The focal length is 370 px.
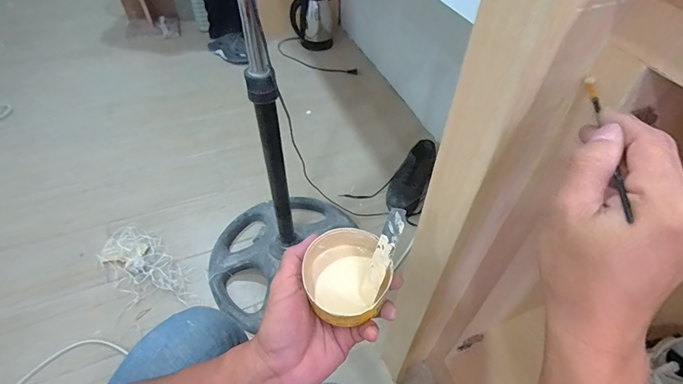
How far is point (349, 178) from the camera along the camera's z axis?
1261 mm

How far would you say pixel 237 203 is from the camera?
3.851ft

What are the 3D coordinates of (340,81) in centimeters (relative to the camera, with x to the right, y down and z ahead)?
(-0.1, -50.3, 167.0)

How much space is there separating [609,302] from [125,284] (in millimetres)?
1039

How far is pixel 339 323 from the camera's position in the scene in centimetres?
33.9

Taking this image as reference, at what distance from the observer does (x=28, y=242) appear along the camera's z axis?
1.080 metres

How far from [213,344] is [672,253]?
406mm

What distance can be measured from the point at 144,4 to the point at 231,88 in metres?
0.831

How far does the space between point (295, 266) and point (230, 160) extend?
3.419ft

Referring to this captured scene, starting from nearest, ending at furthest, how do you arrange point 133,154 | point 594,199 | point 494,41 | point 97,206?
point 594,199 → point 494,41 → point 97,206 → point 133,154

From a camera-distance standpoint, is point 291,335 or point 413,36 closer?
point 291,335

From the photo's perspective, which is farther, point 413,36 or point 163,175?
point 413,36

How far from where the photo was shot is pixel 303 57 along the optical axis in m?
1.833

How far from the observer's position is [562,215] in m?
0.215

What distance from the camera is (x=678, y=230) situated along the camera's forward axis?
0.581 ft

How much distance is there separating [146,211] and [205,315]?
82.1cm

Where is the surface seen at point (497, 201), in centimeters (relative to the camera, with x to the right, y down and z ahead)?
(17.5, 1.1, 40.3)

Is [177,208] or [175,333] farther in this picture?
[177,208]

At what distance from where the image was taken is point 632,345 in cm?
19.9

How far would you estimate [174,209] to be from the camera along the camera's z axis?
115.2 cm

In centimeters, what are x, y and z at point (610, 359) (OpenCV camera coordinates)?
(15.0, 9.3, 19.7)

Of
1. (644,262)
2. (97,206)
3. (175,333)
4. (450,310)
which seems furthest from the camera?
(97,206)

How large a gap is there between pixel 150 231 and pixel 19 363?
391mm
